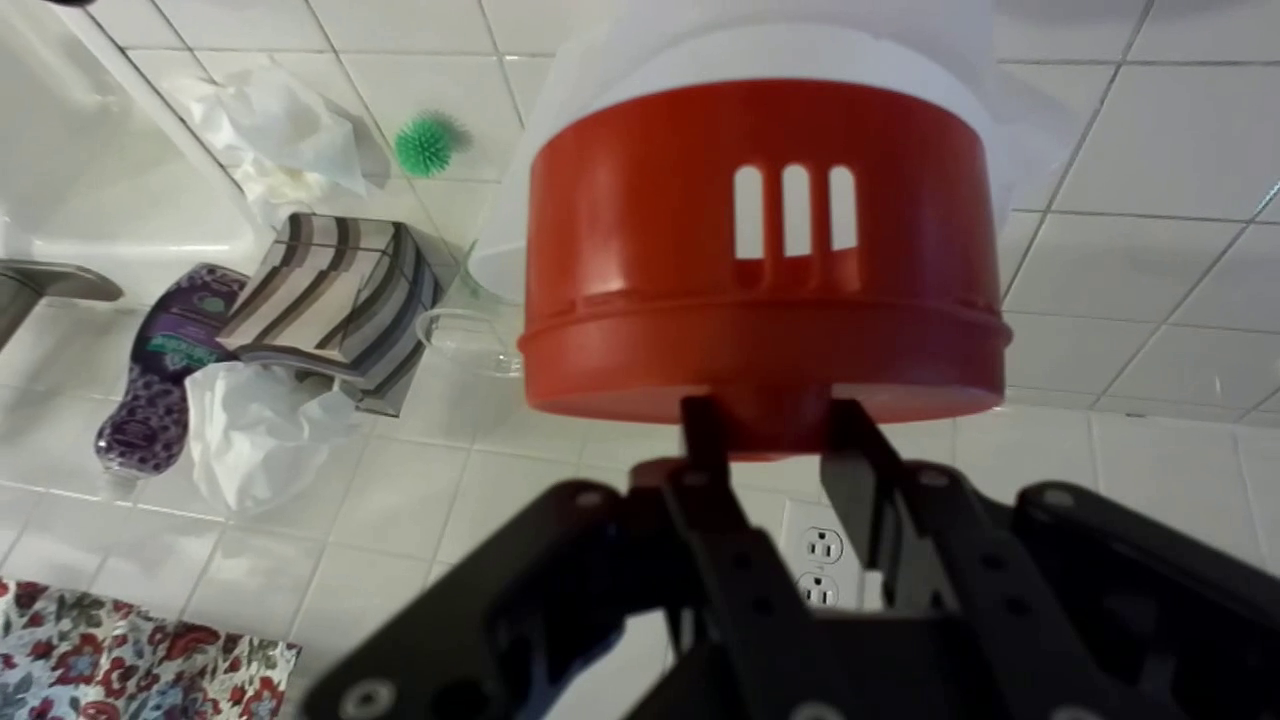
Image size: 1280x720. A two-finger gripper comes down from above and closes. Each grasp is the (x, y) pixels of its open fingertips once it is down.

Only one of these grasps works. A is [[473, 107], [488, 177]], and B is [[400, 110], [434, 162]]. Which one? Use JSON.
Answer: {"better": "B", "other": "misses"}

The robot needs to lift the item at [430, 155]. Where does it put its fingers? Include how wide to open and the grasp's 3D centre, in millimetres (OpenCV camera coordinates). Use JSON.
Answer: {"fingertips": [[389, 114], [469, 157]], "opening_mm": 58, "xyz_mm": [-147, -155, 506]}

